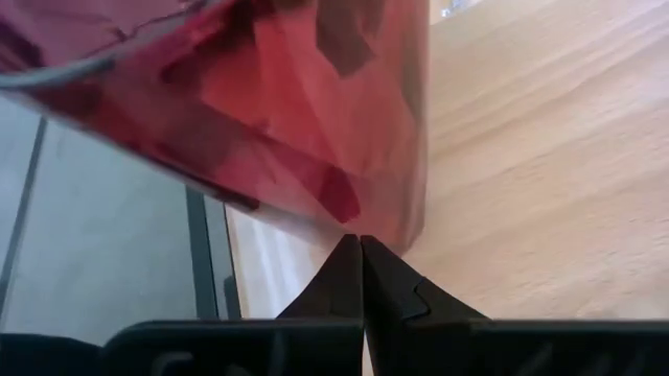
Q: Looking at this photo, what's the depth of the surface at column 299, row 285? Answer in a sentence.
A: The camera sees the surface at column 299, row 285 at a depth of 18.8 cm.
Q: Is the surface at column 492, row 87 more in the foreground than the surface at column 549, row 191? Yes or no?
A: No
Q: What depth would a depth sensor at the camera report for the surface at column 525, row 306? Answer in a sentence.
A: From the lens, the surface at column 525, row 306 is about 14.9 cm away.
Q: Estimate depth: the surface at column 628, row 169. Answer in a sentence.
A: Looking through the camera, the surface at column 628, row 169 is about 15.8 cm away.
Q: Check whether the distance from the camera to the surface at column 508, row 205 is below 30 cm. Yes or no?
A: Yes
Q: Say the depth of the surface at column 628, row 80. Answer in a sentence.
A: The camera is separated from the surface at column 628, row 80 by 17.5 cm.
